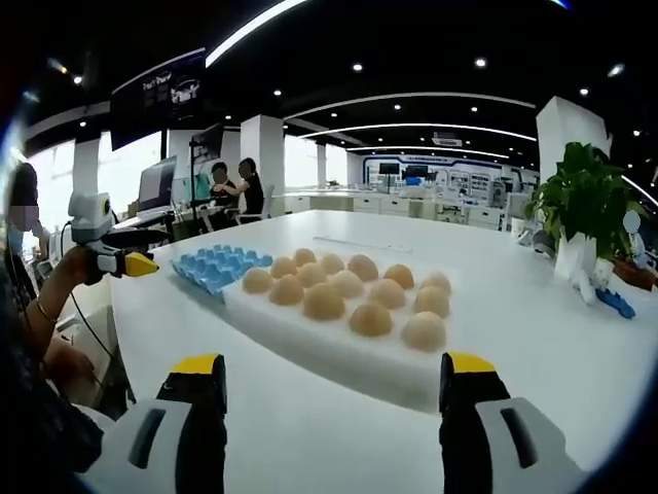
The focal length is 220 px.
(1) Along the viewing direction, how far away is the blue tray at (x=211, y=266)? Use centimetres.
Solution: 34.3 centimetres.
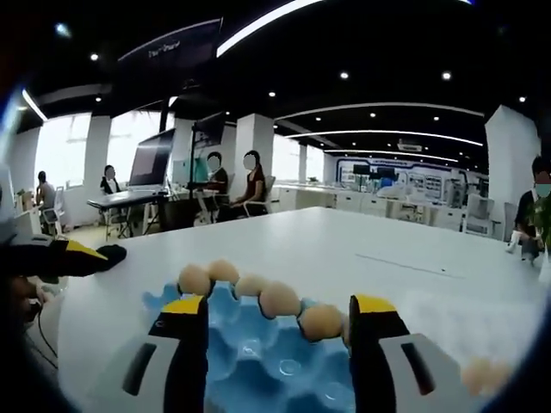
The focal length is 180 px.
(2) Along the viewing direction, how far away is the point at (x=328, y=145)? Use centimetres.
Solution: 617.4 centimetres.
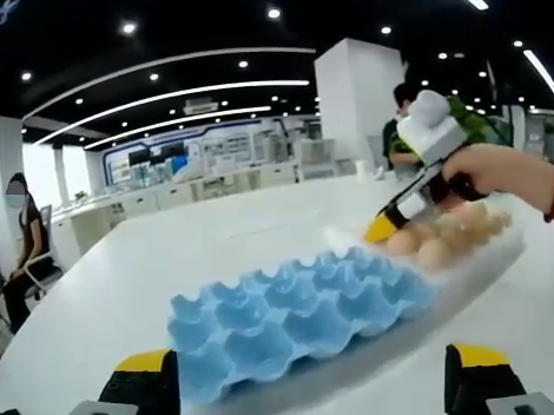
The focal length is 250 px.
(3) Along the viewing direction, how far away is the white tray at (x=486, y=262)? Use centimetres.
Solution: 22.4 centimetres.
